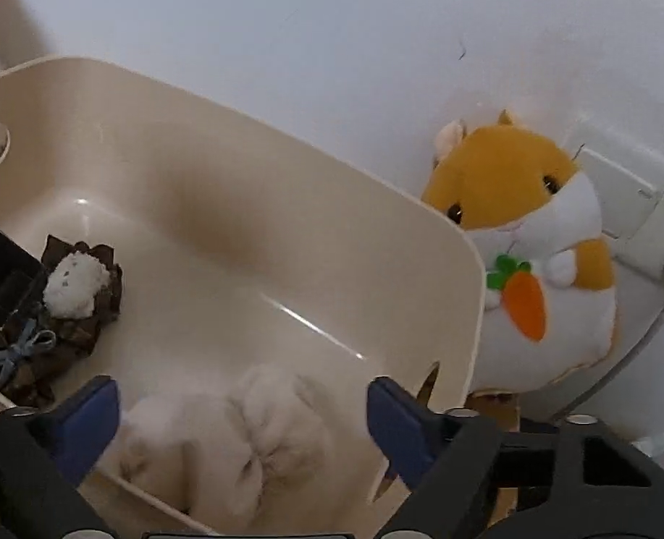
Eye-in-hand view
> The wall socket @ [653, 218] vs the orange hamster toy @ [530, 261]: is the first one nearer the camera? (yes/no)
No.
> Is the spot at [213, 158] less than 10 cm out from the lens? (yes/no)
No.
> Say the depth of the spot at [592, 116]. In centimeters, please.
Estimated at 31.5 cm.
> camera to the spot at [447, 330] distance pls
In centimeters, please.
About 26.2 cm.
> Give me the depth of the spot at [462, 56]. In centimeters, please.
Close to 30.9 cm.
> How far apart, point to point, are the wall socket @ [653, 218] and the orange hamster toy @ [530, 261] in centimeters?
Roughly 14.4 cm.
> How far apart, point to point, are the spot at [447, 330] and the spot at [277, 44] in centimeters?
It comes to 20.5 cm.
